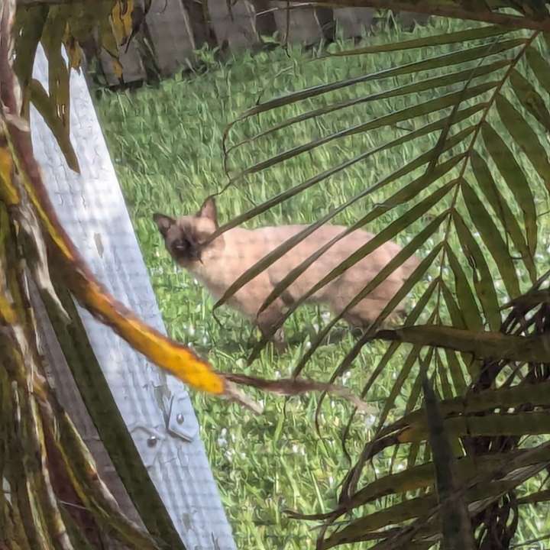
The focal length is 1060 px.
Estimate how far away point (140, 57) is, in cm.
170.7
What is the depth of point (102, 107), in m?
1.781
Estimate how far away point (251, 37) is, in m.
1.661
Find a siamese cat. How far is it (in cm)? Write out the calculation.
Location: (261, 243)
Opposite edges: (165, 243), (396, 289)
Size in the image = √((396 - 165)² + (289 - 243)²) = 236 px
Actual size ≈ 40.0 cm
Depth = focal length × actual size / size in the image = 1060 × 40.0 / 236 = 179.7 cm
